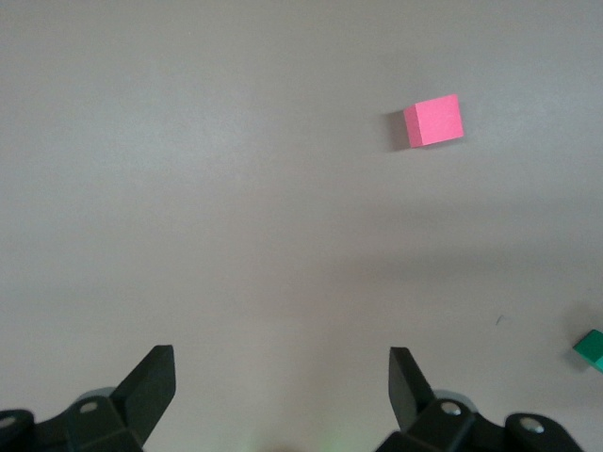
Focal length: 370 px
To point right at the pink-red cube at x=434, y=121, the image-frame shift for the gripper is up.
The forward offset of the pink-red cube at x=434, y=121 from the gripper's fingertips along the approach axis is 14 inches.
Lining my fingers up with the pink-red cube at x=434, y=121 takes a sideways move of 8 inches right.
